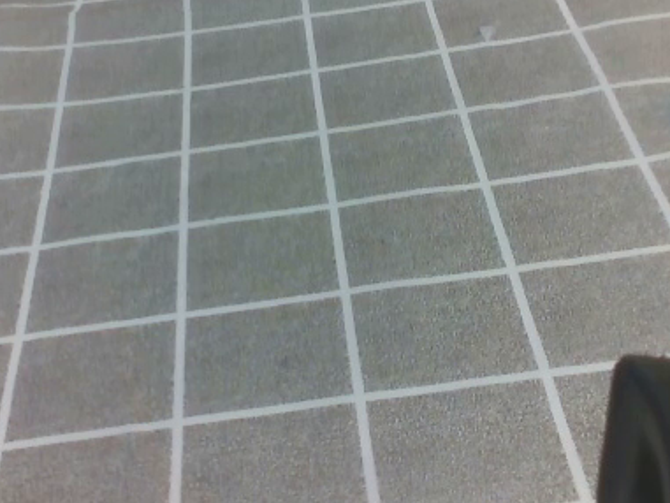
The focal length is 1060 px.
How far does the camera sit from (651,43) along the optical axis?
1.339 feet

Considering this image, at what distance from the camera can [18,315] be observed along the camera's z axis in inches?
13.55

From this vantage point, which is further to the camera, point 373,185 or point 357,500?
point 373,185

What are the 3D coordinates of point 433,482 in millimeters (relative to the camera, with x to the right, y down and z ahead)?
(25, 60, 280)

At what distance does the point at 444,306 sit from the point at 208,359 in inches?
2.87

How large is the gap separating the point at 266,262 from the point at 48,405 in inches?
3.23

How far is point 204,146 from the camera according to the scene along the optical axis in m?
0.40

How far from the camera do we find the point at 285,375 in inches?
12.26

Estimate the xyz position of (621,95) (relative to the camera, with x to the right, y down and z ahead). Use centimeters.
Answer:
(10.3, -5.6, 38.7)

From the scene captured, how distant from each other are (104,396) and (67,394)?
12 mm

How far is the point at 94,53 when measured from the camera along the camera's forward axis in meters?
0.46

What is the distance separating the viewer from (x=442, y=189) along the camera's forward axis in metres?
0.36

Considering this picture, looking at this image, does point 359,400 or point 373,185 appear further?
point 373,185

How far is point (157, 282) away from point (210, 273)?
18mm

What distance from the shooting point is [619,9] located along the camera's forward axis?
1.401ft

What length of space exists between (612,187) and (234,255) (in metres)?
0.13

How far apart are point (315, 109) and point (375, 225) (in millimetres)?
73

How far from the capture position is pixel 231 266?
348mm

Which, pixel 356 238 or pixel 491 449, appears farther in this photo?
pixel 356 238

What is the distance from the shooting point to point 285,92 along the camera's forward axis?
417mm

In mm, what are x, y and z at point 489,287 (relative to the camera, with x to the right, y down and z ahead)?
(47, 11, 326)
